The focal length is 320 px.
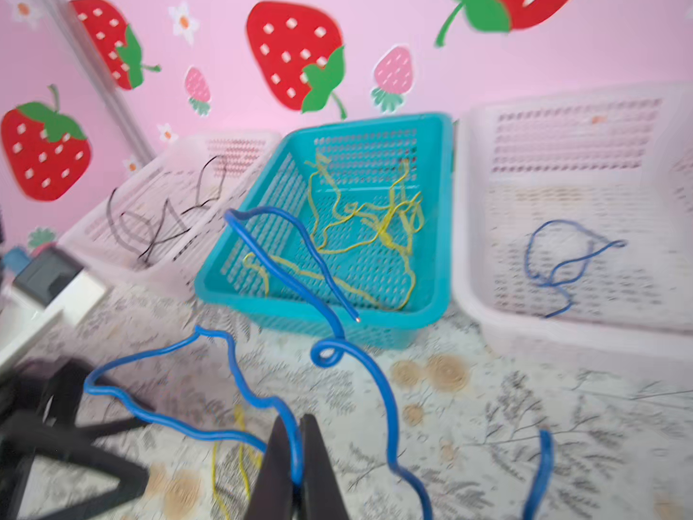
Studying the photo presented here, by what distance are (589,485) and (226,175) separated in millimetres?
671

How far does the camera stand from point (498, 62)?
481 mm

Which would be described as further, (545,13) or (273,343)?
(545,13)

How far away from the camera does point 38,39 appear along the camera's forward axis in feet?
1.77

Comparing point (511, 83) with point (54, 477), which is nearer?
point (54, 477)

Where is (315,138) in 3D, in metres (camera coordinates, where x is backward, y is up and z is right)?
(-0.541, 0.194, -0.057)

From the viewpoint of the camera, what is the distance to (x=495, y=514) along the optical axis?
27.1cm

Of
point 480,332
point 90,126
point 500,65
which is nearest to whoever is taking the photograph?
point 480,332

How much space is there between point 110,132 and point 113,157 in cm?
5.7

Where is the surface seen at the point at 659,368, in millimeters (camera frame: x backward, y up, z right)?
(-282, -75, 229)

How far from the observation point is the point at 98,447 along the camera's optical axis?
0.521 ft

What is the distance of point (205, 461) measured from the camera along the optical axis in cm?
31.4

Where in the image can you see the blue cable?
(389,408)

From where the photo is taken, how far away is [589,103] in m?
0.45

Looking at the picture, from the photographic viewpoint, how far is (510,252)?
16.85 inches

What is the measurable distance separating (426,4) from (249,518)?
55.7 cm

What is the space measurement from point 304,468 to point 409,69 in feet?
1.82

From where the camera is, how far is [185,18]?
537mm
